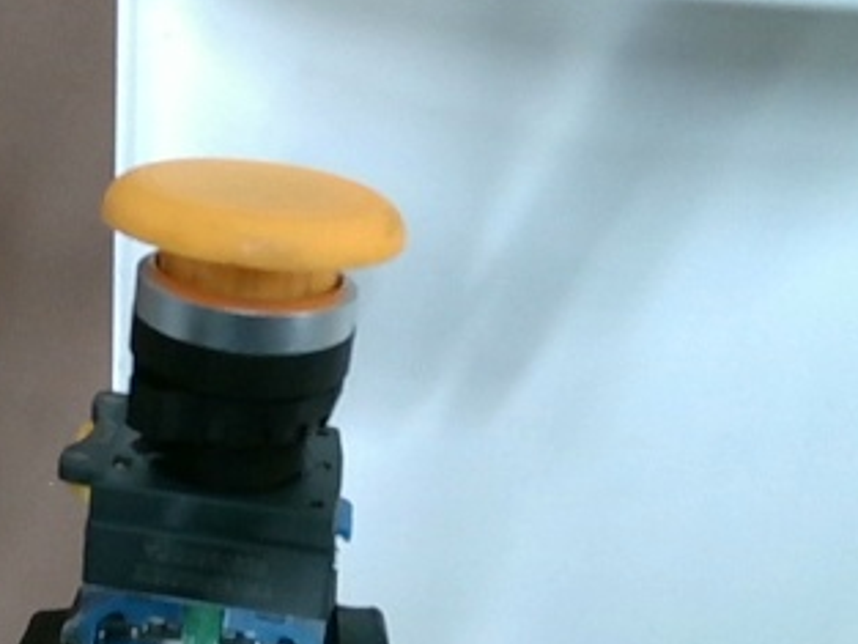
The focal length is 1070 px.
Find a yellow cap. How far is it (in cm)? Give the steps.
Position in the image: (248, 231)
Endpoints: (104, 217), (402, 247)
Size in the image = √((402 - 104)² + (247 - 217)²) = 300 px
Actual size ≈ 3.9 cm
Depth = focal length × actual size / size in the image = 1070 × 3.9 / 300 = 13.9 cm
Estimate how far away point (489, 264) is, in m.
0.209
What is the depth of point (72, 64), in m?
0.398
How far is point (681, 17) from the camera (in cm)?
16.4
